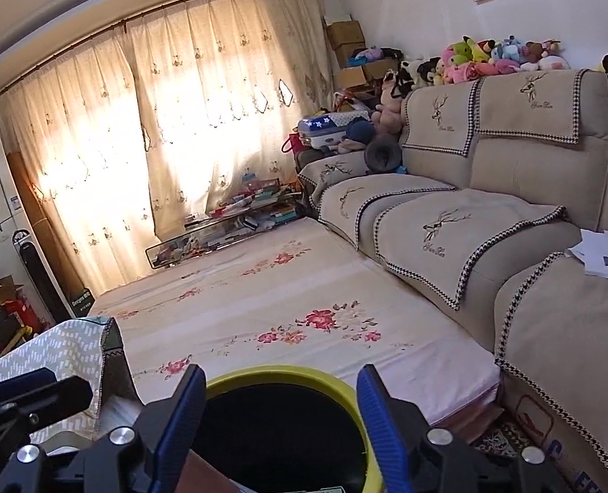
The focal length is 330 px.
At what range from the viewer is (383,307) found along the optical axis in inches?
47.31

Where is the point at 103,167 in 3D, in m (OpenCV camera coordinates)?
(-1.654, -0.719, 2.385)

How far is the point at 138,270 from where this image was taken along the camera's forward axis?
2.678 meters

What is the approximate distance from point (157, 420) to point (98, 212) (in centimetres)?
294.4

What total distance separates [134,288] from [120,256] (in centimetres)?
53.3

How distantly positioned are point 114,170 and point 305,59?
187.4 cm

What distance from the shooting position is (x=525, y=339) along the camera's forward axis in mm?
609

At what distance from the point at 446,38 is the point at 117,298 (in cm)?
282.7

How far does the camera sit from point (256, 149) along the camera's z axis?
9.012ft

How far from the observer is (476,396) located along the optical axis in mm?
717

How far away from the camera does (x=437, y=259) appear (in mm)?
971

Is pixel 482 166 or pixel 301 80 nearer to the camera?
pixel 482 166

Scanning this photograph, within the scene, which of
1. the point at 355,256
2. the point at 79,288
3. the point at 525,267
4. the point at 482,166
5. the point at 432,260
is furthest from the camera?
the point at 79,288

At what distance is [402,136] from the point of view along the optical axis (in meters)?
2.104

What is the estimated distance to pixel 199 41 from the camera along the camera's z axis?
2.309 metres

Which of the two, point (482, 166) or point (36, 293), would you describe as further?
point (36, 293)

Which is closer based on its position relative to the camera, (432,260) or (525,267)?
(525,267)

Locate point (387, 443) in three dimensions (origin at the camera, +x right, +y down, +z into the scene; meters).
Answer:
(0.023, 0.051, 0.074)

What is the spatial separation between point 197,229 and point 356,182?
1390 mm

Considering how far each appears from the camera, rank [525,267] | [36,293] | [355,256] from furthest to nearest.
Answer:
1. [36,293]
2. [355,256]
3. [525,267]

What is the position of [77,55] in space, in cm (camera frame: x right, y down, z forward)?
(-184.9, -173.0, 200.9)

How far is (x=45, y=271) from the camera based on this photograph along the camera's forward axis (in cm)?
192.4

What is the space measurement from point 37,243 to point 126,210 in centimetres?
82.8
